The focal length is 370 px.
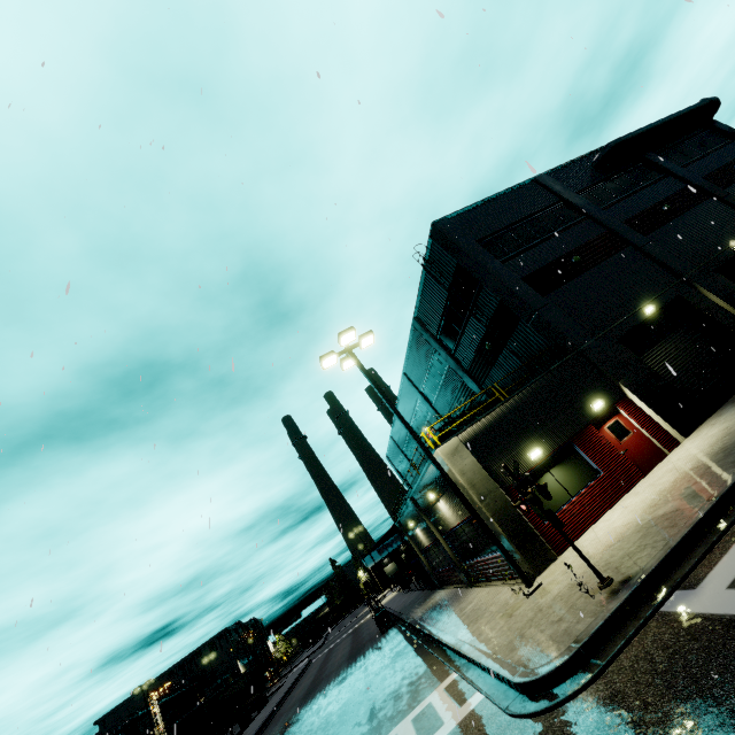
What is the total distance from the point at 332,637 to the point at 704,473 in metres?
74.8

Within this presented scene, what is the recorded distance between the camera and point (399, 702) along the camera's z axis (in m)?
10.9

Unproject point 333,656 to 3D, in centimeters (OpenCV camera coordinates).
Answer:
(-333, 2837, 3609)

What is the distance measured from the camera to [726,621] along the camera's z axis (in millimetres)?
4844

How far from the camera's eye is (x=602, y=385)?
1515cm

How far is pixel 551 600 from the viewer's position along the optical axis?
8859mm

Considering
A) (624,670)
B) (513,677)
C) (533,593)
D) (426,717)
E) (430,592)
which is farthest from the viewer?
(430,592)

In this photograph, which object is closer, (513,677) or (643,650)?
(643,650)

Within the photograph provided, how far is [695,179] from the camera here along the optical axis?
22734mm

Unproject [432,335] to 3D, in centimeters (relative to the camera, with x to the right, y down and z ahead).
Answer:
(459, -223, 2600)

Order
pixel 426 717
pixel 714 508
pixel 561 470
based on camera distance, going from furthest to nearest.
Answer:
1. pixel 561 470
2. pixel 426 717
3. pixel 714 508

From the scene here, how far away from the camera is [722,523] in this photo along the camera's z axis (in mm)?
6973

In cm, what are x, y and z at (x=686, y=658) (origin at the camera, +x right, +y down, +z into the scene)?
(413, 377, 476)

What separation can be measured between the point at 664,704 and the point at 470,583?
15.3 metres

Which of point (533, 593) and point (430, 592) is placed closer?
point (533, 593)

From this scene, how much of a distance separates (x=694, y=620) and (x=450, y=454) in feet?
26.8

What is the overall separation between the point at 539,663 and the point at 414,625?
1431cm

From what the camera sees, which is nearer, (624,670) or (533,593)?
(624,670)

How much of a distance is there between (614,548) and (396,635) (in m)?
17.4

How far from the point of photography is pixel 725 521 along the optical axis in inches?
274

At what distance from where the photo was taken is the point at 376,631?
1195 inches

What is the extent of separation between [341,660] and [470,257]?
3106cm

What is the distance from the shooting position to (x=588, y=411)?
47.6ft
